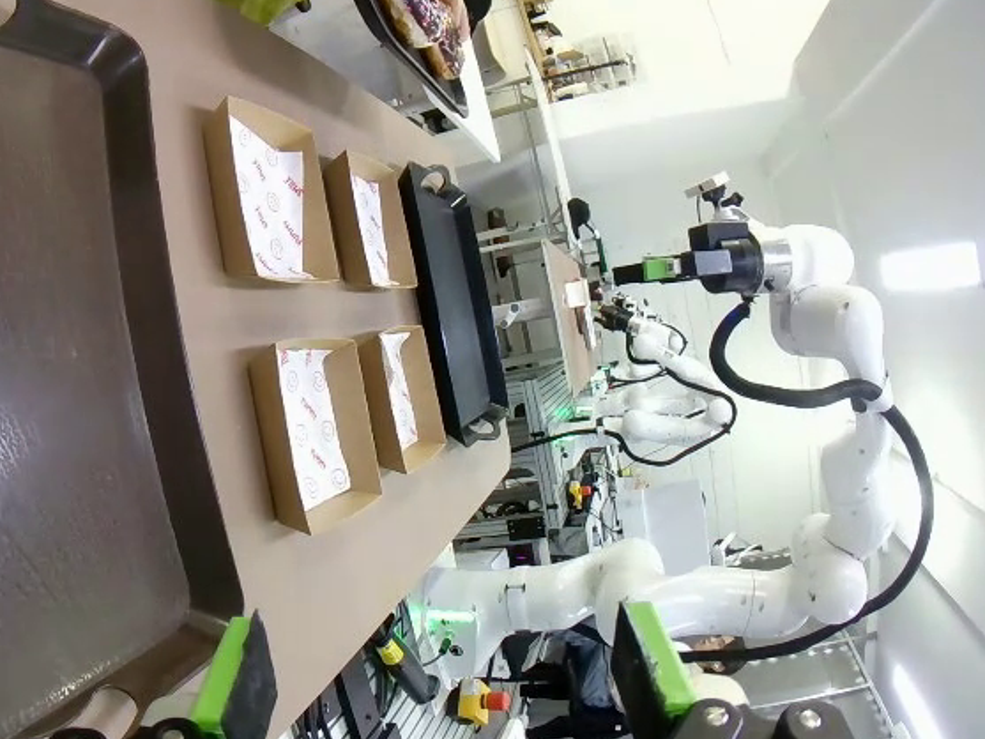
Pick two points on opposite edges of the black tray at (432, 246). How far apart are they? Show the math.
Real span ≈ 41.1 cm
Opposite edges: (428, 169), (480, 438)
Span in the image = √((480 − 428)² + (438 − 169)²) = 274 px
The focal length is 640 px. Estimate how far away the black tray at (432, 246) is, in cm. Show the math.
Depth = focal length × real span ÷ span in the image = 640 × 41.1 ÷ 274 = 96.0 cm
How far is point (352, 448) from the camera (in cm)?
57.7
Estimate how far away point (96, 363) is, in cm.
31.6
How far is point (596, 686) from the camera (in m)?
3.04
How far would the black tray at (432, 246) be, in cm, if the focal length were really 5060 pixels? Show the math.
Depth = focal length × real span ÷ span in the image = 5060 × 41.1 ÷ 274 = 759.0 cm
